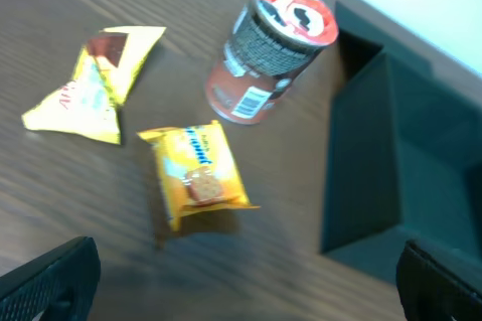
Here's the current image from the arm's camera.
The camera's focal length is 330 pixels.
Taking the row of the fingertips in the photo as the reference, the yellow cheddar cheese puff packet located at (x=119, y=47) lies above it.
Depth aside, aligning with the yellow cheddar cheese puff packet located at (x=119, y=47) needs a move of 9 centimeters left and 3 centimeters up.
